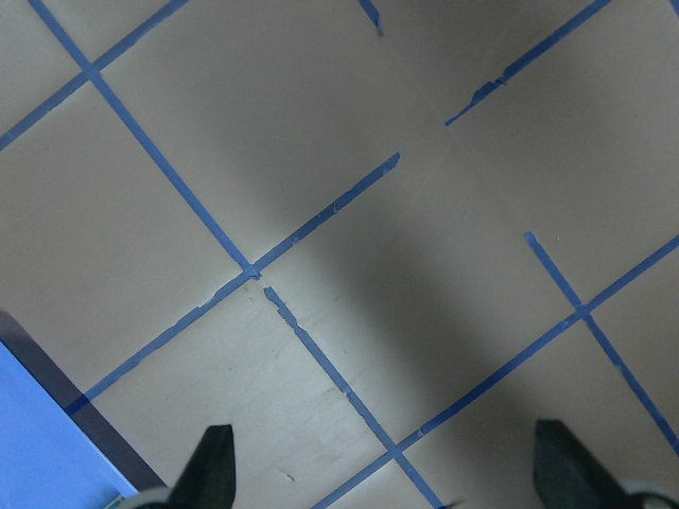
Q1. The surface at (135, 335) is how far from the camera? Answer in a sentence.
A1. That's 487 mm.

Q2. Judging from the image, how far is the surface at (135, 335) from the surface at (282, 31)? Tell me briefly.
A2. About 327 mm, straight-line.

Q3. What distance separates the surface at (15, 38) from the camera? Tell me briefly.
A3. Somewhere near 454 mm.

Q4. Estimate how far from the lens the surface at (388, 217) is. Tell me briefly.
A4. Estimated at 485 mm.

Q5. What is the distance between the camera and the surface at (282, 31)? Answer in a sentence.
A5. The camera is 462 mm from the surface at (282, 31).

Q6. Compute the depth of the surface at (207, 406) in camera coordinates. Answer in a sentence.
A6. It's roughly 498 mm from the lens.

